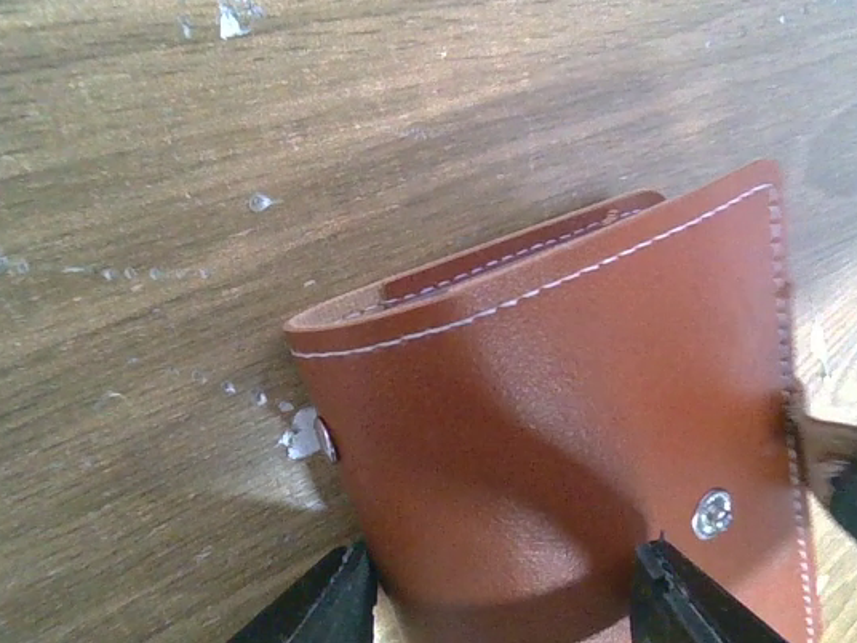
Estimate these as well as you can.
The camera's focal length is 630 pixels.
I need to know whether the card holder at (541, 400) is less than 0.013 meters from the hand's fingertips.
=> no
